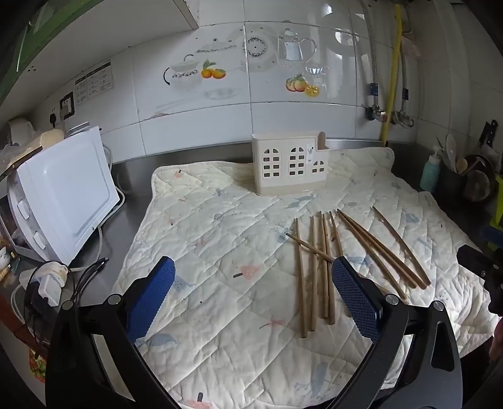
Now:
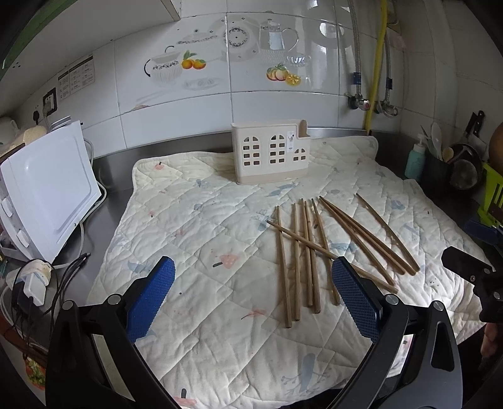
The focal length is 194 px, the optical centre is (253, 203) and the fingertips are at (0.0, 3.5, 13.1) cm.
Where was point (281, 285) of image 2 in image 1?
[298, 296]
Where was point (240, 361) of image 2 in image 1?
[257, 368]
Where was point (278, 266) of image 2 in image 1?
[296, 279]
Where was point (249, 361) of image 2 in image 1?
[265, 368]
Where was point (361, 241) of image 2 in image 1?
[375, 255]
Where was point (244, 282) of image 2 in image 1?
[263, 292]
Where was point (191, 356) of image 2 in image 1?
[210, 362]
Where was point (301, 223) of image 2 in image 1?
[319, 236]
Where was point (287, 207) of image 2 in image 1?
[306, 219]
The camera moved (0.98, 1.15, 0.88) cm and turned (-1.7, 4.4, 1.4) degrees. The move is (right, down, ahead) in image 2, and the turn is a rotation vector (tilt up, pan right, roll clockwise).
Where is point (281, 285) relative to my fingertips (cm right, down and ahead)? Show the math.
Same point in image 1: (298, 296)
Lens distortion: too large to triangulate
Depth by eye ≈ 23.3 cm
Right of the camera ≈ 3.6 cm
Down from the camera ≈ 10.5 cm
Offset = (right, down, depth) − fingertips = (3.6, 10.5, 23.3) − (0.0, 3.5, 13.1) = (3.6, 7.0, 10.2) cm
Between the fingers? no
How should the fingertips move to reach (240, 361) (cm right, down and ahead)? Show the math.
Same point in image 1: (257, 368)
Lens distortion: too large to triangulate
Depth by eye ≈ 14.8 cm
Right of the camera ≈ -1.3 cm
Down from the camera ≈ 16.0 cm
Offset = (right, down, depth) − fingertips = (-1.3, 16.0, 14.8) − (0.0, 3.5, 13.1) = (-1.3, 12.5, 1.7) cm
Between the fingers? no
